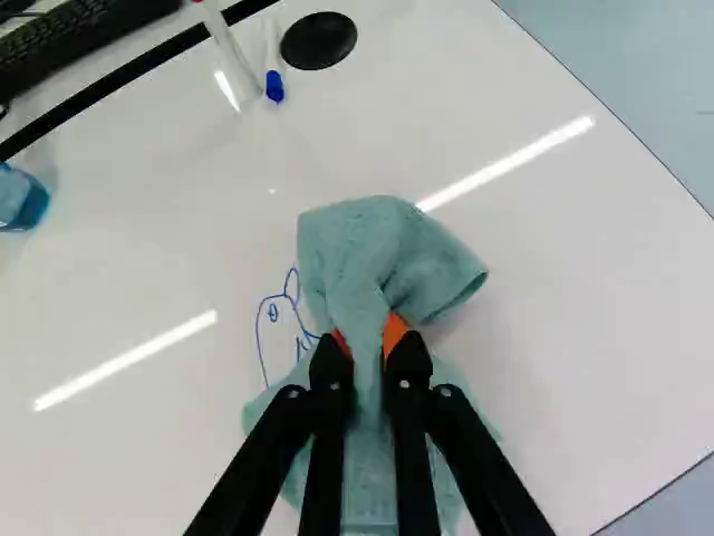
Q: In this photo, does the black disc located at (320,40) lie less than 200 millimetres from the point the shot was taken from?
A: No.
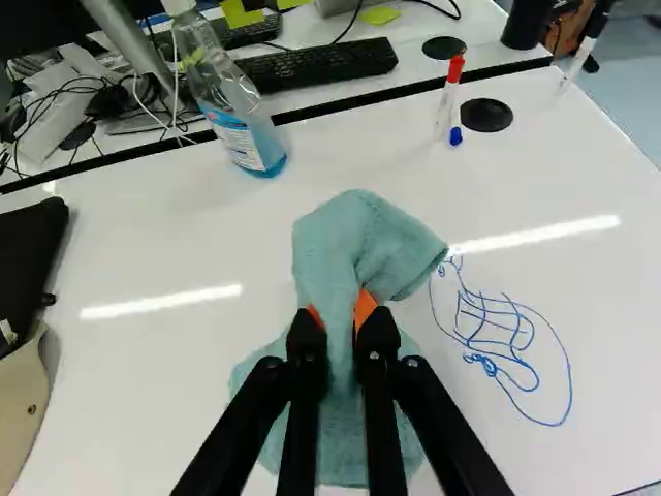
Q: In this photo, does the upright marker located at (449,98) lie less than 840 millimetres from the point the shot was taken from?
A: Yes.
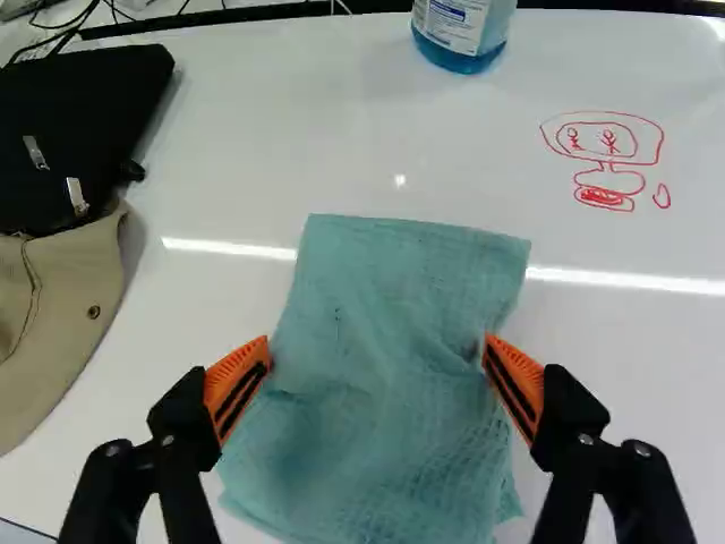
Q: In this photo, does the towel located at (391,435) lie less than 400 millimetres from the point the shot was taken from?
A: Yes.
